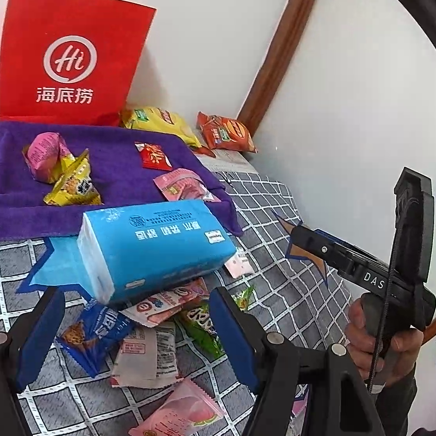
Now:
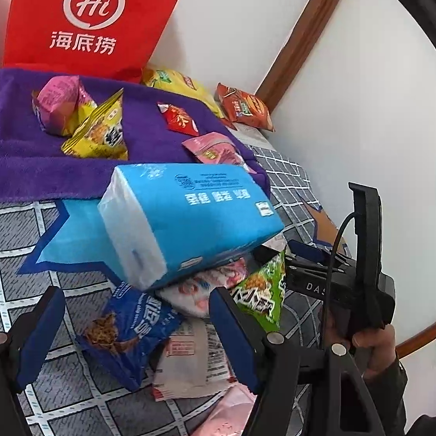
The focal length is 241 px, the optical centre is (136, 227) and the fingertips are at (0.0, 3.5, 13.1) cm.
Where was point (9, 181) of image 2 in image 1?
[8, 225]
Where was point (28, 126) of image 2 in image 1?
[22, 176]
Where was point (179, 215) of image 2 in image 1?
[129, 249]
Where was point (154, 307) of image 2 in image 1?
[112, 317]
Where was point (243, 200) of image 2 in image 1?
[192, 231]
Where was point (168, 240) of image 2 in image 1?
[118, 268]
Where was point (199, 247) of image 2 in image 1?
[143, 273]
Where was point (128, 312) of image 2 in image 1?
[93, 320]
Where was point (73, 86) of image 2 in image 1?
[54, 143]
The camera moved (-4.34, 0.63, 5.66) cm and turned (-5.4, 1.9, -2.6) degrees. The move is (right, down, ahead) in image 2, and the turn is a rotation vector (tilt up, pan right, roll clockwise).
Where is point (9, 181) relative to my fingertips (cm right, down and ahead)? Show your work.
In image 1: (8, 225)
Lens distortion: too large to triangulate
Estimated depth: about 16.6 cm
Right of the camera: about -9.9 cm
Down from the camera: about -3.6 cm
From the fingertips = (right, down, depth) - fingertips = (-9.9, -3.6, 16.6) - (0.0, 3.5, 13.1) = (-9.9, -7.1, 3.5) cm
Between the fingers? no
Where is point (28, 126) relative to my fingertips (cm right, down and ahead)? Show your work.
In image 1: (22, 176)
Lens distortion: too large to triangulate
Estimated depth: about 22.5 cm
Right of the camera: about -11.7 cm
Down from the camera: about -10.9 cm
From the fingertips = (right, down, depth) - fingertips = (-11.7, -10.9, 22.5) - (0.0, 3.5, 13.1) = (-11.7, -14.4, 9.4) cm
Between the fingers? no
